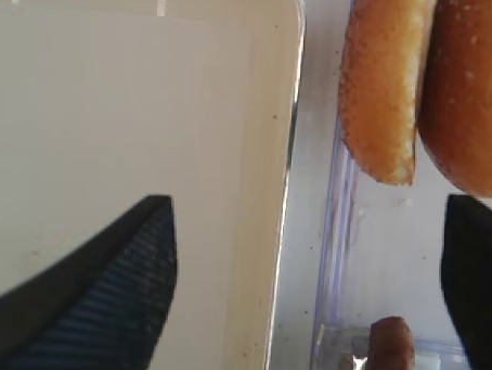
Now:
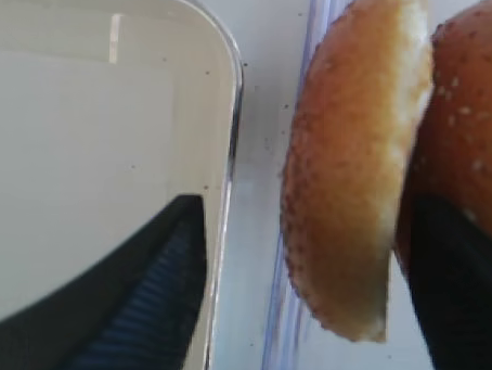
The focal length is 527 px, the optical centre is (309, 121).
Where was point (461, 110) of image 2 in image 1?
[464, 7]
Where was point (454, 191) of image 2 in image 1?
[460, 61]
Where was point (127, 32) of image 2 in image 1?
out of view
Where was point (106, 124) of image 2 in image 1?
[200, 69]
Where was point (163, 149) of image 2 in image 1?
[242, 87]
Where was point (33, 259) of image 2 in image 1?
[142, 176]
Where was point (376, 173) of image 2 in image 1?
[404, 33]
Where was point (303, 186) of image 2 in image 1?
[356, 55]
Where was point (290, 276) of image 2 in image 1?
[347, 134]
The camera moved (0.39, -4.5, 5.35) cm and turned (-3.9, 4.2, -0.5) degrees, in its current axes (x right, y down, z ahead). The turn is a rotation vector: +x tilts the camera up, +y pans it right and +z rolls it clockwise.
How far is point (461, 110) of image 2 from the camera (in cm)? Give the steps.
Match in image 1: (464, 7)
Lens distortion: small
With the camera's turn undone = (464, 7) rotated by (3.9, -4.2, 0.5) degrees = (426, -27)
Shift in y = -27 − 110 = -137 px
Pixels from centre = -27 − 121 = -148 px
Depth = (focal length × move down − pixels from centre × move ahead) ÷ shift = (527 × (-4.5) − (-148) × 5.35) ÷ (-137) = (-2371.5 − (-791.8)) ÷ (-137) = -1579.7 ÷ (-137) = 11.5 cm
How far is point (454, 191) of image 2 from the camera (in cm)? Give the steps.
Match in image 1: (460, 61)
Lens distortion: small
With the camera's turn undone = (460, 61) rotated by (3.9, -4.2, 0.5) degrees = (421, 27)
Shift in y = 27 − 191 = -164 px
Pixels from centre = 27 − 121 = -94 px
Depth = (focal length × move down − pixels from centre × move ahead) ÷ shift = (527 × (-4.5) − (-94) × 5.35) ÷ (-164) = (-2371.5 − (-502.9)) ÷ (-164) = -1868.6 ÷ (-164) = 11.4 cm
